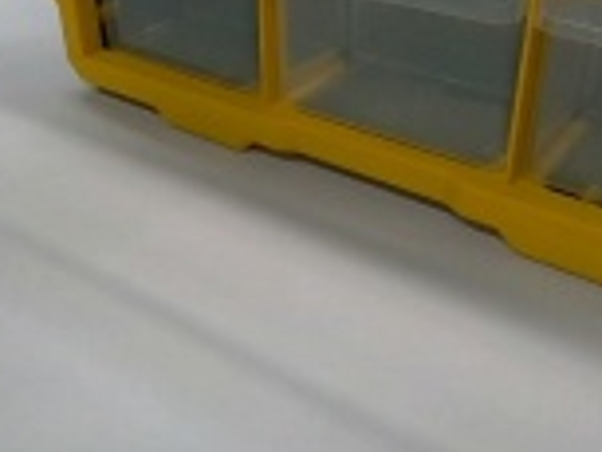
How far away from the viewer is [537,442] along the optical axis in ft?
0.886

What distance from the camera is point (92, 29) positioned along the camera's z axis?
0.457m

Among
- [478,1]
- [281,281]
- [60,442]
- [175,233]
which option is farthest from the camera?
[175,233]

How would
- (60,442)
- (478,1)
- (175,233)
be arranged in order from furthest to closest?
(175,233) > (478,1) > (60,442)

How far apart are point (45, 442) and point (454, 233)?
0.182m

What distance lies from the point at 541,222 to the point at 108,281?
6.61 inches

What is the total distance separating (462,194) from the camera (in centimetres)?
35.0

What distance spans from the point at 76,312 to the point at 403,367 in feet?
0.403

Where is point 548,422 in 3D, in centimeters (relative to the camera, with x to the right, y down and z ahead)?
(7.6, 6.1, 27.7)

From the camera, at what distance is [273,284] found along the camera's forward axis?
0.333 metres

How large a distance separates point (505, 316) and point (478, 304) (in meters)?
0.011

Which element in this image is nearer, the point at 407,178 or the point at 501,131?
the point at 501,131

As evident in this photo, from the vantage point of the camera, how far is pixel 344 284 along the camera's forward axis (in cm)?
33.3

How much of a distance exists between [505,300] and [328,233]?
0.076 m

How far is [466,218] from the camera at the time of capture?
35.4 cm

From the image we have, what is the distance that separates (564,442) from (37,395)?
6.67 inches

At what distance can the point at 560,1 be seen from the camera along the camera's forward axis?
29.4 centimetres

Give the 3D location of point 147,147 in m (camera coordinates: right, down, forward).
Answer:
(-0.077, -0.039, 0.423)

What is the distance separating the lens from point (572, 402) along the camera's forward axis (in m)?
0.283

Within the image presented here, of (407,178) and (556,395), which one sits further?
(407,178)

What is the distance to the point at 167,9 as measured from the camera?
42.4cm

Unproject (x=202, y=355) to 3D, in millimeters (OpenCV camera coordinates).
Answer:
(-35, 46, 302)
